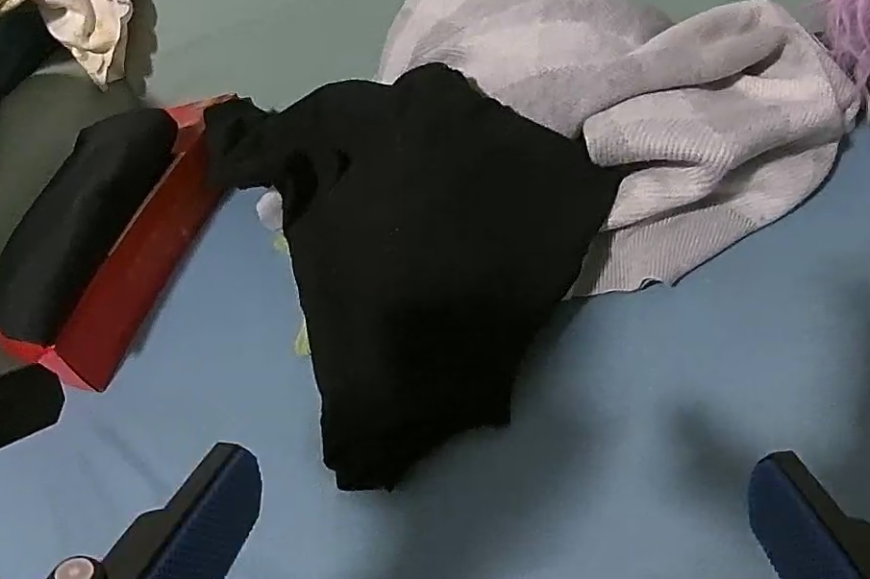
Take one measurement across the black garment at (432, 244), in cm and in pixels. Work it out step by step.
Real size ~ 23.3 cm
Opposite edges: (300, 297), (616, 171)
Size in pixels = sqrt((616 - 300)**2 + (297 - 171)**2) = 340 px
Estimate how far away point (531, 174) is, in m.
0.371
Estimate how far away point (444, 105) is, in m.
0.401
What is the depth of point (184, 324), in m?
0.491
